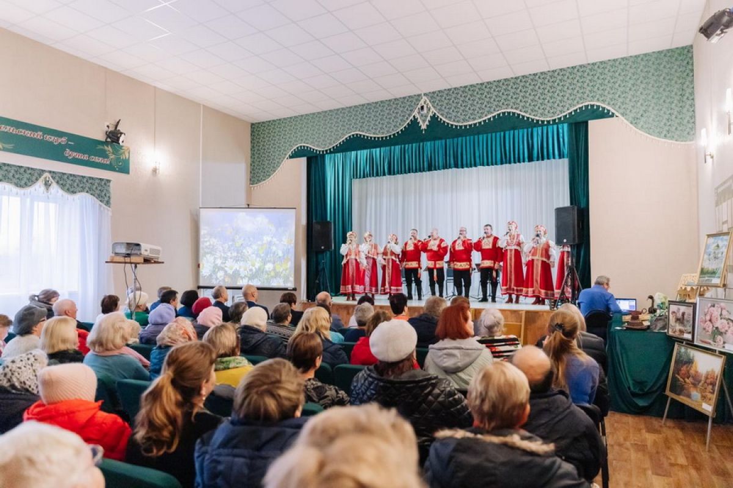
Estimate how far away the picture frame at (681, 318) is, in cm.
431.2
